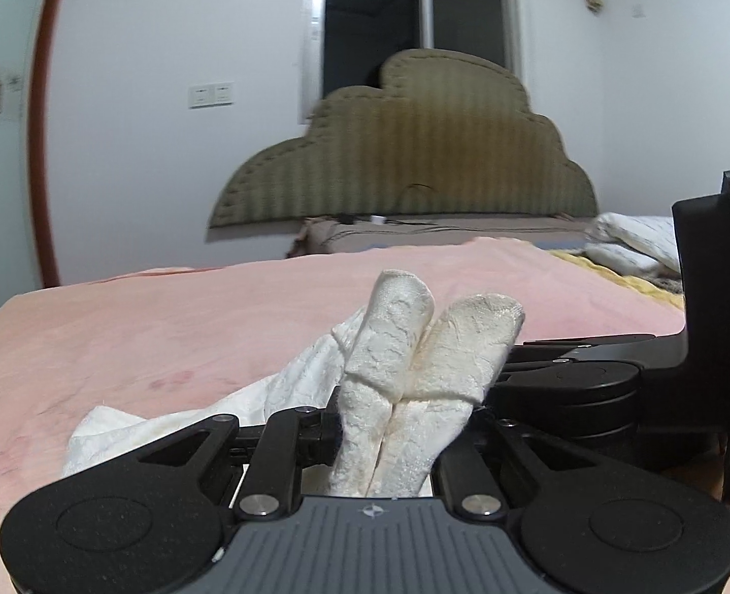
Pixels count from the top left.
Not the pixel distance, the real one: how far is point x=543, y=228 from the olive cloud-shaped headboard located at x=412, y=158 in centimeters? 65.9
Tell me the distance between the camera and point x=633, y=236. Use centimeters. 83.1
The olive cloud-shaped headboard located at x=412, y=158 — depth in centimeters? 152.5
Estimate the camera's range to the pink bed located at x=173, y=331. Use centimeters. 41.3
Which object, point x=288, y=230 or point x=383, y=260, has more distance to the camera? point x=288, y=230
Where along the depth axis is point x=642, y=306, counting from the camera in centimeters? 50.1
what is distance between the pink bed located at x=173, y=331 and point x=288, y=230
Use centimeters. 112.7
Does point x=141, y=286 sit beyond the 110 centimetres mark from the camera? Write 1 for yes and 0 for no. 0
